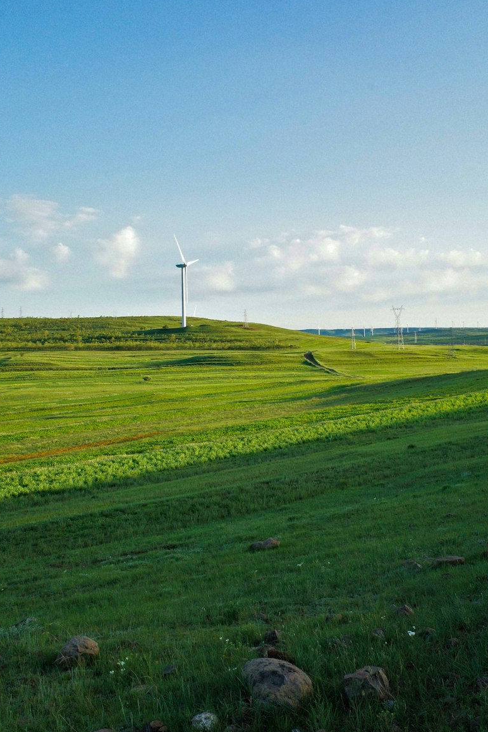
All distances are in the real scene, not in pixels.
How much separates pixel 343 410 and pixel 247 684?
52.6 metres

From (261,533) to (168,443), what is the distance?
28451 millimetres

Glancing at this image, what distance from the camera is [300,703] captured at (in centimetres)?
701

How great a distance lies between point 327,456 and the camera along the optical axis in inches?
1323

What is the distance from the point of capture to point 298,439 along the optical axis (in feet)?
138

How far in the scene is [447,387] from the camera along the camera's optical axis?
69449 mm

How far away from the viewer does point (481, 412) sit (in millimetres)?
45203

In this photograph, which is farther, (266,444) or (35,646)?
(266,444)

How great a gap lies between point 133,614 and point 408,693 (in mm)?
7009

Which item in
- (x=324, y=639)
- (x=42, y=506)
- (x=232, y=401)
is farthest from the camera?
(x=232, y=401)

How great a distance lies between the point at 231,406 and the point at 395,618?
211 ft

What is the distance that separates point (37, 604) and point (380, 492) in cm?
1296

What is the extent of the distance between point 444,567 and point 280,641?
4518mm

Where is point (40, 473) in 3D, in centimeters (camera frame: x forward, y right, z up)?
(3746, -1214, -642)

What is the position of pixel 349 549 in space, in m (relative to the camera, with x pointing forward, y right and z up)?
(15.65, 2.66, -4.61)

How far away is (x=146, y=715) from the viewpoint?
24.2 ft

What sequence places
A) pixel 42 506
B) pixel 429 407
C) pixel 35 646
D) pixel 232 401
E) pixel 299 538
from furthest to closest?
pixel 232 401 > pixel 429 407 > pixel 42 506 > pixel 299 538 > pixel 35 646

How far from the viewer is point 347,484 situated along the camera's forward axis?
25701mm

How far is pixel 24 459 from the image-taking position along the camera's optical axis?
150 ft

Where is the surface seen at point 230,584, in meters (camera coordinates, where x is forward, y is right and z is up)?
(14.29, -0.30, -4.98)

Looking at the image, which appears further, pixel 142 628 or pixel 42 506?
pixel 42 506

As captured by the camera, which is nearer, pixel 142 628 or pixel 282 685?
pixel 282 685

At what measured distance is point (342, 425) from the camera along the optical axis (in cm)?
4705
